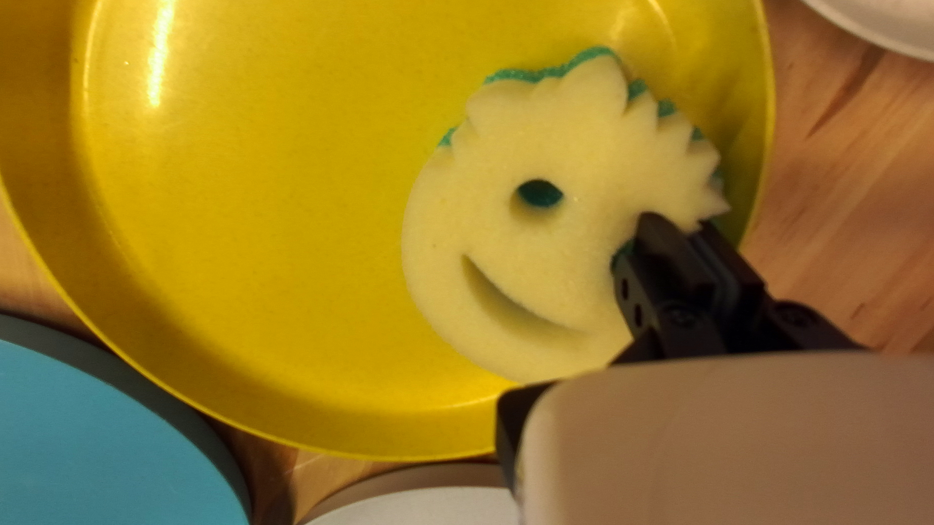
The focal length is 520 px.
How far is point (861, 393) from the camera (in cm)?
7.2
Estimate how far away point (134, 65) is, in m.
0.170
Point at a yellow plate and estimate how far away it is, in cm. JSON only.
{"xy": [218, 218], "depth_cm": 19.8}
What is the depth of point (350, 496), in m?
0.264
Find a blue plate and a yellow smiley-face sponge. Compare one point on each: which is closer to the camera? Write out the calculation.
Blue plate: pixel (86, 438), depth ≈ 26.1 cm
Yellow smiley-face sponge: pixel (532, 241), depth ≈ 15.1 cm
Comparison: 15.1 < 26.1
Answer: yellow smiley-face sponge
